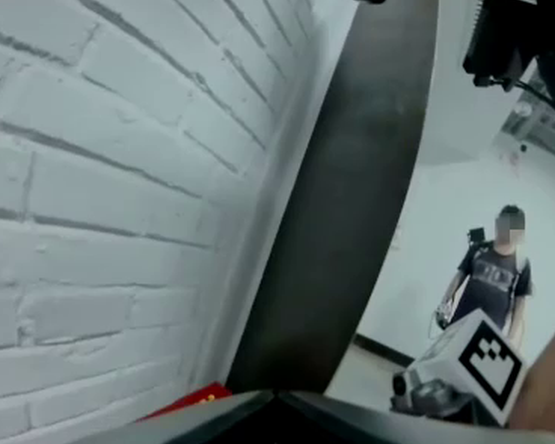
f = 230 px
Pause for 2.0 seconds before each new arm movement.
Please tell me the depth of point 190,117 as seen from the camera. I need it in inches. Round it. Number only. 10
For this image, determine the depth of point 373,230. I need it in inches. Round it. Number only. 15
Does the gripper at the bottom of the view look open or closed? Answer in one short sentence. The gripper looks closed, with its tips meeting near the middle.
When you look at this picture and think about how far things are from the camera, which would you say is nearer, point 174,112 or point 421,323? point 174,112
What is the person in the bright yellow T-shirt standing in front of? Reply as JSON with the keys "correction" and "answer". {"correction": "The person's T-shirt is dark, not bright yellow.", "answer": "a white wall"}
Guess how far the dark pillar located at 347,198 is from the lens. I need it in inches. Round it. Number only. 16
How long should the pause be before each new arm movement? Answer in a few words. 2.0 seconds
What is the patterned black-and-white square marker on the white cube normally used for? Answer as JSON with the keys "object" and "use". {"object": "black-and-white square marker", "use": "letting a camera identify and track position"}
